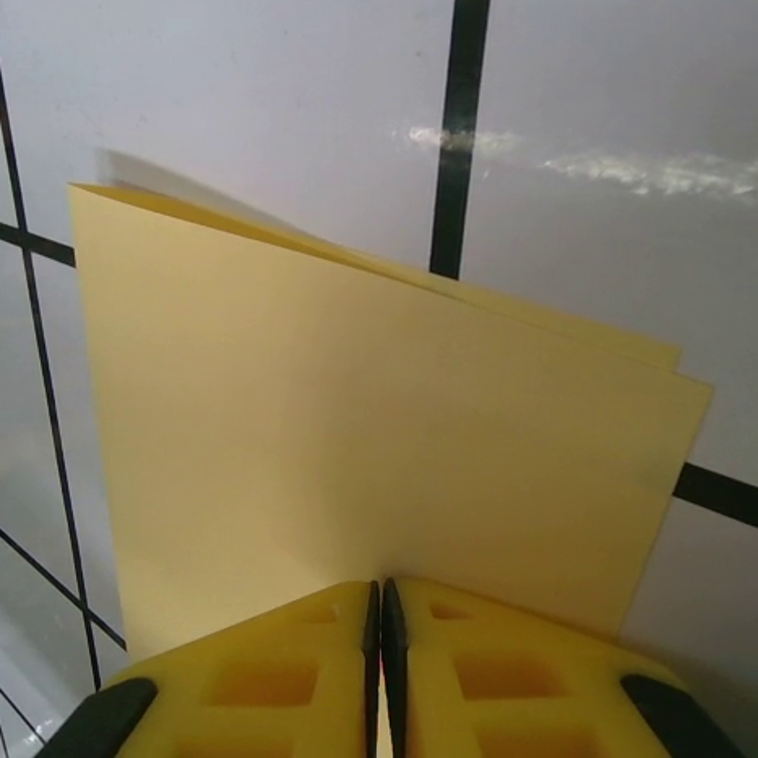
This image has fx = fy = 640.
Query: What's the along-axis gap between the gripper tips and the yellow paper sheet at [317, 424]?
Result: ~0.4 inches
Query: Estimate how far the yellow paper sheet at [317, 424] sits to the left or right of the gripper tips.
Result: left 0.4 inches
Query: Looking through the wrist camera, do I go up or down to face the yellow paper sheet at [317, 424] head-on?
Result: up
